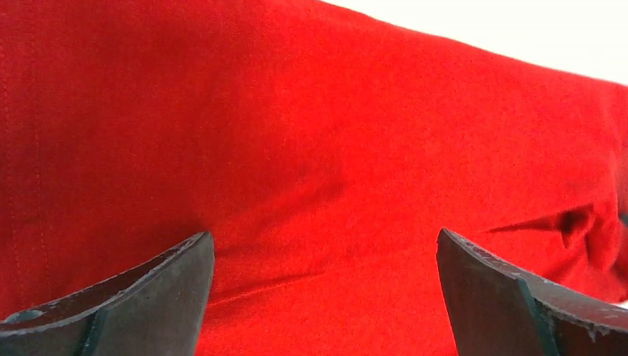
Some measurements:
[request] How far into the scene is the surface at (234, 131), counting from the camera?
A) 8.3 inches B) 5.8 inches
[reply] B) 5.8 inches
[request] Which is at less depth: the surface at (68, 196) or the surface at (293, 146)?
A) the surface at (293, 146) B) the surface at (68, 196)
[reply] B) the surface at (68, 196)
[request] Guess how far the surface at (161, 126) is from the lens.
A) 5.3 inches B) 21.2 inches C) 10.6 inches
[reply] A) 5.3 inches
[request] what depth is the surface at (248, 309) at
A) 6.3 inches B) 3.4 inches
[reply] A) 6.3 inches
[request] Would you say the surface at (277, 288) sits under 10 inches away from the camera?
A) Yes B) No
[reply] A) Yes
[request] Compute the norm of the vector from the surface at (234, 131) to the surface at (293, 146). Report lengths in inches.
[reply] 1.0 inches
